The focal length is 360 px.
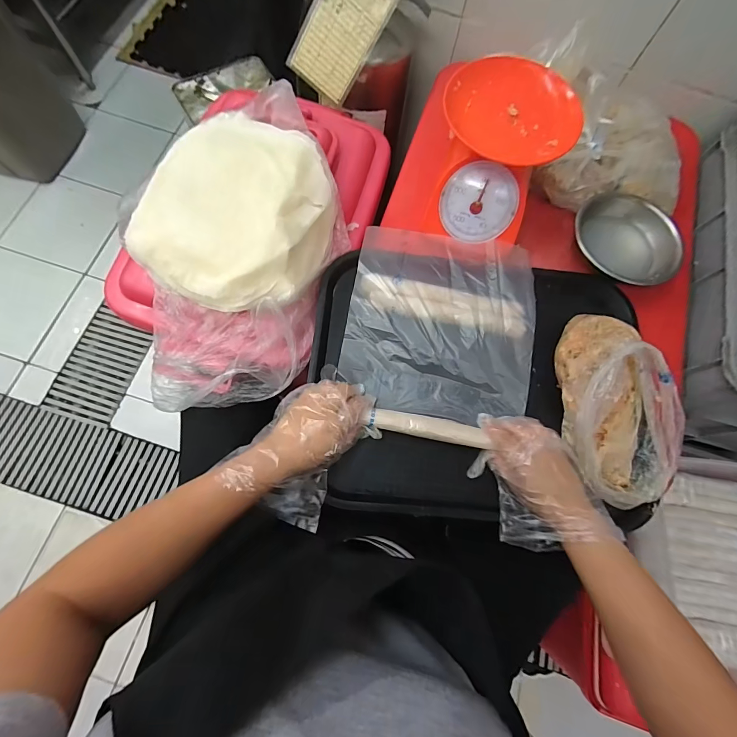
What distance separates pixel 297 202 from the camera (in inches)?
17.96

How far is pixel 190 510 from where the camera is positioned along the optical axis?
1.052ft

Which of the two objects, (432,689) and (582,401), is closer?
(432,689)

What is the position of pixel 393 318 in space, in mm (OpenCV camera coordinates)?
(33, -67, 480)

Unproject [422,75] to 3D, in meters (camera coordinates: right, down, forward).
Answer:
(0.103, -0.563, 0.691)

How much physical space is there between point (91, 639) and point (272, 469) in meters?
0.172

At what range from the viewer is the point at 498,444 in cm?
42.8

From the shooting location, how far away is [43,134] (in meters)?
1.120

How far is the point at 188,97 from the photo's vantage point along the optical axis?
86.4 centimetres

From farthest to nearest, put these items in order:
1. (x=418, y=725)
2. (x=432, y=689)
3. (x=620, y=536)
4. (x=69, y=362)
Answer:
(x=69, y=362) > (x=620, y=536) > (x=432, y=689) > (x=418, y=725)

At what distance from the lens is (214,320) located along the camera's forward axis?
47.4cm

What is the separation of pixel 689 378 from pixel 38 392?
1.450 meters

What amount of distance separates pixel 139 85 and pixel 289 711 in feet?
6.056

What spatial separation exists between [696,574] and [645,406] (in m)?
0.356

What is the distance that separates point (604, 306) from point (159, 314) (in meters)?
0.618

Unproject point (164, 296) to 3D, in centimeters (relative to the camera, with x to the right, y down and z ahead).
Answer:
(-26.0, -9.2, 45.9)

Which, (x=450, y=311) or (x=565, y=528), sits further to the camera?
(x=450, y=311)

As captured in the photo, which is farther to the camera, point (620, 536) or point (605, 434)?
point (605, 434)

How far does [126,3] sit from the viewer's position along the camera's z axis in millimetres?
1402

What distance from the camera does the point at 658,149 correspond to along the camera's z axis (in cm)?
53.3

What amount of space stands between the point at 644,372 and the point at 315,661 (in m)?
0.449

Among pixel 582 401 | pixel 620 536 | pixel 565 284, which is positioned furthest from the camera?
pixel 565 284

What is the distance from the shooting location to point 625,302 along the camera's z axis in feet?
1.656
